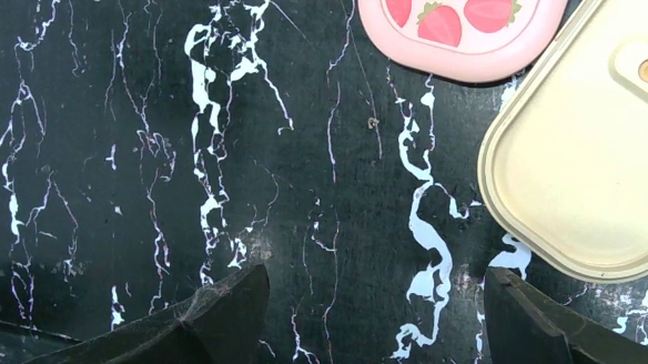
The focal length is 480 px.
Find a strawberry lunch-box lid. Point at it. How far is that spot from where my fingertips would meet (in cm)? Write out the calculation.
Where the fingertips would meet: at (371, 277), depth ≈ 14.9 cm
Strawberry lunch-box lid: at (463, 7), depth ≈ 22.9 cm
Forward = object depth − fingertip depth = 22.9 − 14.9 = 8.0 cm
Right of the fingertips ≈ 3.9 cm
Down from the fingertips ≈ -11.9 cm
Straight-line distance = √(forward² + right² + down²) = √(8.0² + 3.9² + (-11.9)²) = 14.9 cm
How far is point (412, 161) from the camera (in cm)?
25.4
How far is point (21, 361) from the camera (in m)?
0.362
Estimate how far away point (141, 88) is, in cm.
30.2
